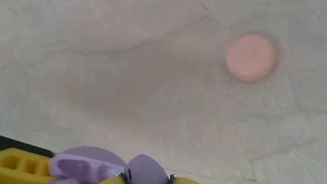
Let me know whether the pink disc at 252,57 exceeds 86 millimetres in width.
No.
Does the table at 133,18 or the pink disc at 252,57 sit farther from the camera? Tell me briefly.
That would be the table.
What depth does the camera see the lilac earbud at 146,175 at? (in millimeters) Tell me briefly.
86 millimetres or so.
